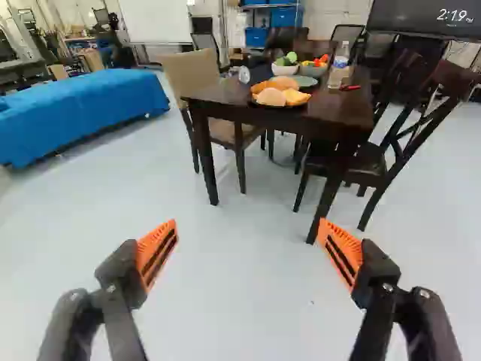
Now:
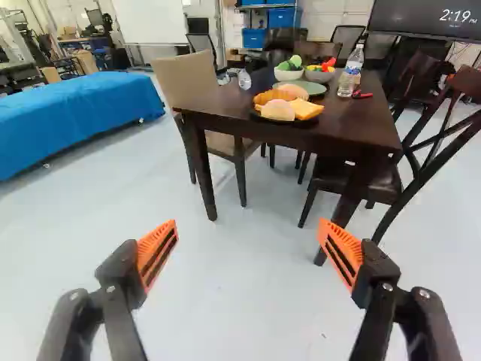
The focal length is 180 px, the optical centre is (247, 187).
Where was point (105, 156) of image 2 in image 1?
[113, 148]
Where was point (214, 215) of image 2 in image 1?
[216, 200]
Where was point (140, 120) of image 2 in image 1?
[146, 115]
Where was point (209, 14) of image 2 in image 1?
[213, 13]
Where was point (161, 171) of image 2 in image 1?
[166, 162]
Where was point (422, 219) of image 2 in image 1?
[410, 207]
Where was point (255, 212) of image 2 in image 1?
[253, 199]
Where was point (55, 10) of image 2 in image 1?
[62, 10]
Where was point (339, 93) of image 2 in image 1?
[328, 85]
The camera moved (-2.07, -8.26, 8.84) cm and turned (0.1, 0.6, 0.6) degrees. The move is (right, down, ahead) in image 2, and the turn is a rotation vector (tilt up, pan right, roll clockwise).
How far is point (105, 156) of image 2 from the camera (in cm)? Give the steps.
Match in image 1: (113, 148)
Lens distortion: small
Without the rotation = (113, 148) rotated by (-0.1, -0.6, -0.6) degrees = (110, 149)
Shift in y = 149 - 156 = -7 px, too small to triangulate
Depth ~ 171.1 cm
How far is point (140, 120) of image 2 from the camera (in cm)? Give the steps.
Match in image 1: (146, 115)
Lens distortion: small
Without the rotation = (146, 115) rotated by (-0.1, -0.6, -0.6) degrees = (143, 116)
Shift in y = 116 - 120 = -4 px, too small to triangulate
Depth ~ 220.4 cm
